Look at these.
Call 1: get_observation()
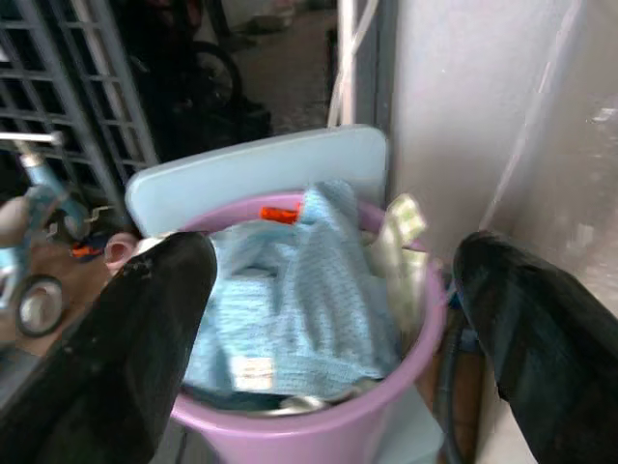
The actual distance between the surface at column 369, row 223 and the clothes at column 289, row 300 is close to 20 cm.
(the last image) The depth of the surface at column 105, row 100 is 114 cm.
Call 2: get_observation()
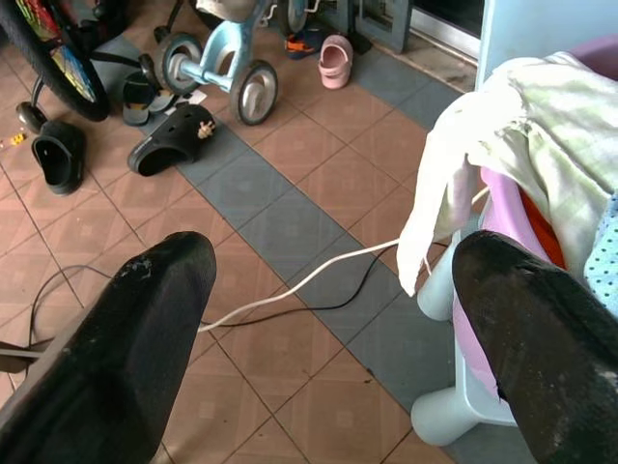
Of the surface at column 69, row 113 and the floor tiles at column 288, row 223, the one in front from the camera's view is the floor tiles at column 288, row 223.
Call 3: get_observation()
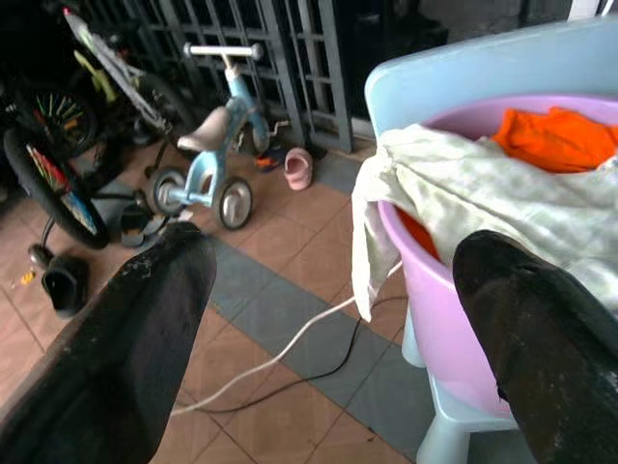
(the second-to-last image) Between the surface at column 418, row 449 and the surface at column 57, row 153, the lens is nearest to the surface at column 418, row 449.
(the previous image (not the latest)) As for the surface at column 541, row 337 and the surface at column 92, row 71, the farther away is the surface at column 92, row 71.
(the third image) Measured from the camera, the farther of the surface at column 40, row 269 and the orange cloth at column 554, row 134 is the surface at column 40, row 269.
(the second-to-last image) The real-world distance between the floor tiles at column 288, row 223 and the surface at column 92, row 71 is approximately 77 cm.
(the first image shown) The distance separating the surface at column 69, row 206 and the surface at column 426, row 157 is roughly 102 cm.
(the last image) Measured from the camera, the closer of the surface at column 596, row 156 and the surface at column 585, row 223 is the surface at column 585, row 223.
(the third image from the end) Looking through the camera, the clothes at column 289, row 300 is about 35 cm away.
